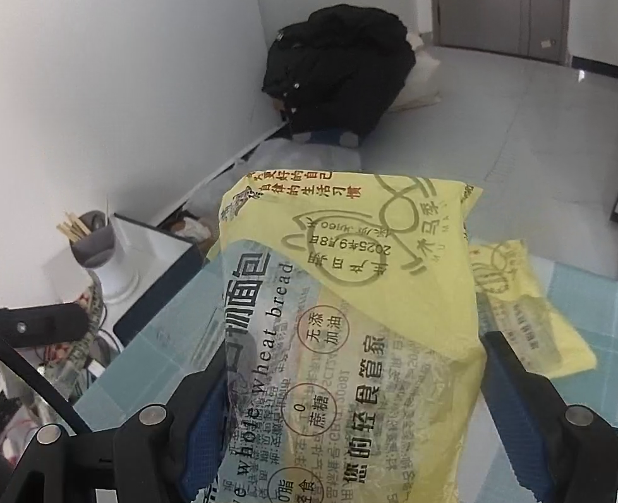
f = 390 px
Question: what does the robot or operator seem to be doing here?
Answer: It looks like a packaged bread bag is being picked up or moved over the table.

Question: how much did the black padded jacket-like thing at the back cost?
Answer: Can't tell from the photo.

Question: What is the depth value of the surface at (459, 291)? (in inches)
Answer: About 4.2 inches.

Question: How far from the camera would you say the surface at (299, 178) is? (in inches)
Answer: About 5.5 inches.

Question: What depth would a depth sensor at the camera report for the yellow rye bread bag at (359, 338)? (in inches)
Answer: About 3.9 inches.

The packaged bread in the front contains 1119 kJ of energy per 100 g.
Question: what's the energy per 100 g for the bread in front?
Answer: It's 1119 kJ per 100 g.

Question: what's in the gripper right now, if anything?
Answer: It's holding a yellow plastic bread packet with Chinese text on it.

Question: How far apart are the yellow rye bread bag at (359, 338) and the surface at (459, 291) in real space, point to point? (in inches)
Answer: About 1.3 inches.

